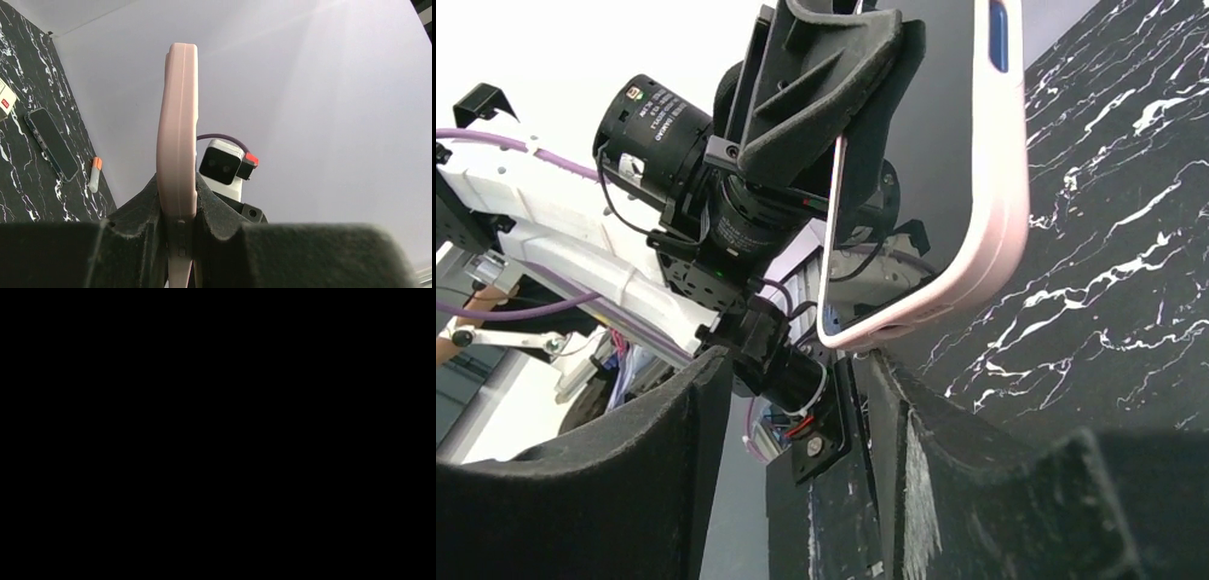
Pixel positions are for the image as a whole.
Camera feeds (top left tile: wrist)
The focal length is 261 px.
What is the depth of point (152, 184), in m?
0.119
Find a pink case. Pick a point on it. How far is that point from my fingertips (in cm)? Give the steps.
Where the fingertips would meet: at (178, 177), depth ≈ 14.9 cm
Pink case: at (175, 120), depth ≈ 8.8 cm
Ahead = object depth - fingertip depth = 8.8 - 14.9 = -6.1 cm
Right of the fingertips ≈ 0.0 cm
Down from the fingertips ≈ -2.7 cm
Distance = √(ahead² + right² + down²) = √((-6.1)² + 0.0² + (-2.7)²) = 6.7 cm
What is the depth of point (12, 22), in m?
0.563
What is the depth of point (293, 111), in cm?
73.7
